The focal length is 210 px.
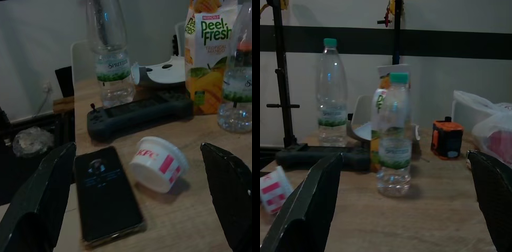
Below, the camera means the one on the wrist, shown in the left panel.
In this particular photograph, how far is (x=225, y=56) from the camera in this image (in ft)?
1.110

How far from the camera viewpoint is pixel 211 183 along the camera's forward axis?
98 mm

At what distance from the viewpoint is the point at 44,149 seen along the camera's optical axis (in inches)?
57.51

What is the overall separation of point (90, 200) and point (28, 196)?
7.98 inches

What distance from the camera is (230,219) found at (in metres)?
0.079

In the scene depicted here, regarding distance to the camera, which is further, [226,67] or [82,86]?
[82,86]

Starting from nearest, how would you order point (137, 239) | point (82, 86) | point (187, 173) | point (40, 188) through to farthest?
1. point (40, 188)
2. point (137, 239)
3. point (187, 173)
4. point (82, 86)

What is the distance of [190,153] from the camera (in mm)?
321

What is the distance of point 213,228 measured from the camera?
21.8cm

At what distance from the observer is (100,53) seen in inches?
16.56

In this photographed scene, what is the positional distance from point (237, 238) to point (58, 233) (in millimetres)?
66

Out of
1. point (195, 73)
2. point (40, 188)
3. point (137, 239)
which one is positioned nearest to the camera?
point (40, 188)

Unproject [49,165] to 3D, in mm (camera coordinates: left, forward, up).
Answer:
(29, 81, -15)

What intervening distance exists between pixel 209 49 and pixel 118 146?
0.219m

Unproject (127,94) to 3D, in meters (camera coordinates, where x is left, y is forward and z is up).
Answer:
(-0.003, 0.476, 0.071)

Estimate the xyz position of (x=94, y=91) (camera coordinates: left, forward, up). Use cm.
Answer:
(8.5, 57.9, 9.4)

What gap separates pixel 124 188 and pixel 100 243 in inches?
2.78

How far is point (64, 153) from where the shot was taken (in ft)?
0.302

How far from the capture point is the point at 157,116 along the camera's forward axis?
39.1 centimetres

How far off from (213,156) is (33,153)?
1521 millimetres

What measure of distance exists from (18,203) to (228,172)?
76mm

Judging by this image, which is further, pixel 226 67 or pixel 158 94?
pixel 158 94

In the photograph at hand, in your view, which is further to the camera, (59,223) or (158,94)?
(158,94)
